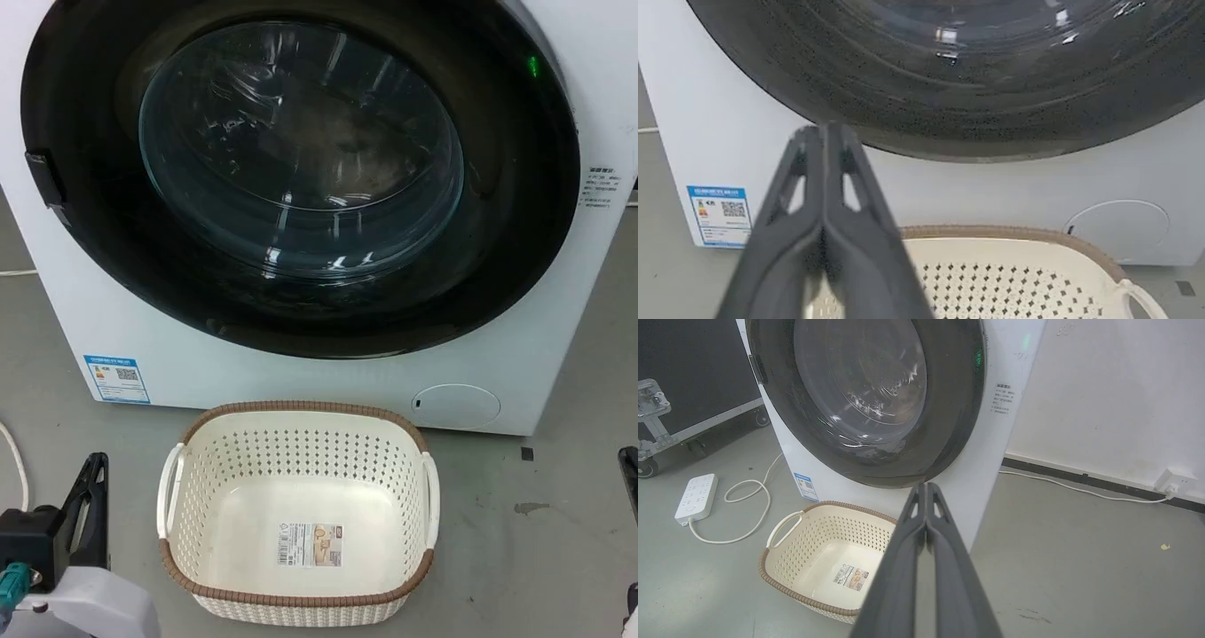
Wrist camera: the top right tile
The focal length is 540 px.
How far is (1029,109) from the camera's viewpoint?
1.540 ft

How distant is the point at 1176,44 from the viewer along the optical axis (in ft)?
1.420

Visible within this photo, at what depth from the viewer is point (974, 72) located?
1.511ft

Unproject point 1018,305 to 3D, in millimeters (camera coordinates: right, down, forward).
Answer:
(101, 157, 622)

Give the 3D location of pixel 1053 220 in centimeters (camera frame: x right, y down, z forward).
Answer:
(14.4, 6.7, 64.0)

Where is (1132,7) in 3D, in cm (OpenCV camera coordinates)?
(16.2, -11.8, 43.7)

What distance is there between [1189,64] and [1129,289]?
204 mm

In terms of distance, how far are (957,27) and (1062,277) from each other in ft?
0.912

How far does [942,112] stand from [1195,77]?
197mm

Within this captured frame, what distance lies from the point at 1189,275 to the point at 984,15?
0.462 metres

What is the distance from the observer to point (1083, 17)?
454mm

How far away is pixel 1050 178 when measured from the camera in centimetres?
59.2

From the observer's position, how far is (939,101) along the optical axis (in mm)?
469

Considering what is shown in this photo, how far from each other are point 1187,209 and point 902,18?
382 millimetres

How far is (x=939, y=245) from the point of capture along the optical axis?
57.0 centimetres

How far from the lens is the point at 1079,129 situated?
483 millimetres

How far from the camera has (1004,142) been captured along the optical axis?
0.492 m
